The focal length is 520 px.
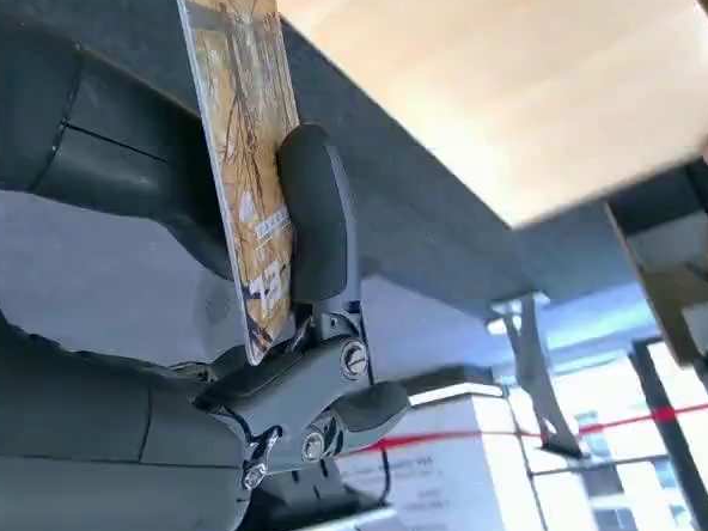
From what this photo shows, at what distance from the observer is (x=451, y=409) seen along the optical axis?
5.445 metres

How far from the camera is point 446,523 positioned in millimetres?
5022

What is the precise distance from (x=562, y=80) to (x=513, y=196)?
150mm

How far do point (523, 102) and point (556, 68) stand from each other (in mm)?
30

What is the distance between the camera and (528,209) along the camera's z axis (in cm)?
52.0

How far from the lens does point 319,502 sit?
1.085 m

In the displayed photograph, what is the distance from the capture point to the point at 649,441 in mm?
5397

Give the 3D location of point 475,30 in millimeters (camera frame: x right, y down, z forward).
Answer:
(67, -131, 295)

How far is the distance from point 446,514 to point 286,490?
4567mm

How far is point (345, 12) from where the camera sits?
26.5cm

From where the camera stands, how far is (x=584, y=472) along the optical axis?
557.3 cm

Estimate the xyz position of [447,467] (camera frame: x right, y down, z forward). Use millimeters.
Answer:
(909, 1984, 5196)

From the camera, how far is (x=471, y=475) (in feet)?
16.631

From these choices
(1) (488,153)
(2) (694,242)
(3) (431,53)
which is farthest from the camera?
(2) (694,242)

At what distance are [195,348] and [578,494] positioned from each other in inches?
170.64

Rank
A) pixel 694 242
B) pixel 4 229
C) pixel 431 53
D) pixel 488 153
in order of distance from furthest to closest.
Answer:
pixel 694 242 > pixel 4 229 > pixel 488 153 > pixel 431 53

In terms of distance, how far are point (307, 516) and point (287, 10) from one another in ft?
3.315

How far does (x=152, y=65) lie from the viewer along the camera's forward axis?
1.203 metres

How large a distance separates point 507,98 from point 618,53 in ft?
0.224

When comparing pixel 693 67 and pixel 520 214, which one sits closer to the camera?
pixel 693 67

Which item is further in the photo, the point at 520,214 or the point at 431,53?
the point at 520,214

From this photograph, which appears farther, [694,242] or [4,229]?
[694,242]

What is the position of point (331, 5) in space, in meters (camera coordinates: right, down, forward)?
(-0.012, -0.131, 0.259)
